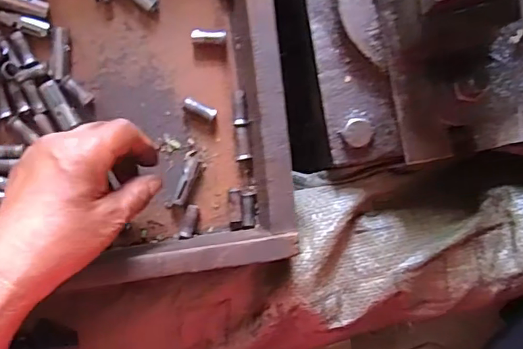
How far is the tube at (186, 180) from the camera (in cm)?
38.1
